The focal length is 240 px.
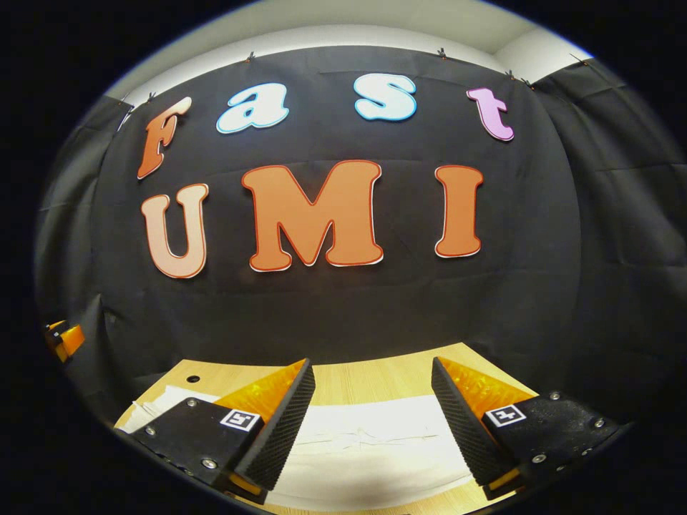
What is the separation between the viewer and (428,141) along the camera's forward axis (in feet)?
1.747

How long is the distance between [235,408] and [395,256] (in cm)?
58.4

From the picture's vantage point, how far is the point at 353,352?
70.7cm

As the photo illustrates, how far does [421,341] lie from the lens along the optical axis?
2.335 feet

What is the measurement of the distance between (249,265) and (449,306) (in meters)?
0.635

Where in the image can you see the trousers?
(373, 450)

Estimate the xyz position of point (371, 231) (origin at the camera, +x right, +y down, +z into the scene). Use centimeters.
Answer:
(7.1, -7.8, 59.3)

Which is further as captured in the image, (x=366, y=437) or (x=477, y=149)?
(x=477, y=149)

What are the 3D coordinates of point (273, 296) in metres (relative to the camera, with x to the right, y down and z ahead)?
(-0.205, 0.125, 0.633)

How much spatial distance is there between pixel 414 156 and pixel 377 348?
684mm

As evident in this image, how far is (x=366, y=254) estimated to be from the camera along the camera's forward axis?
23.99 inches

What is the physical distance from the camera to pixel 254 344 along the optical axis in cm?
67.5

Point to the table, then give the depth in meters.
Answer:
(366, 383), 0.593 meters

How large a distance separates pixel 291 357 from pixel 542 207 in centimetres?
105.3

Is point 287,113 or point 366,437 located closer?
point 366,437

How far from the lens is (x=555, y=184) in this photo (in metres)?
0.491

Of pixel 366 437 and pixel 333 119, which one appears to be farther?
pixel 333 119

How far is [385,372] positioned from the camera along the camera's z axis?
2.105 feet

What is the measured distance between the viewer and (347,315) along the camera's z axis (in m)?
0.660
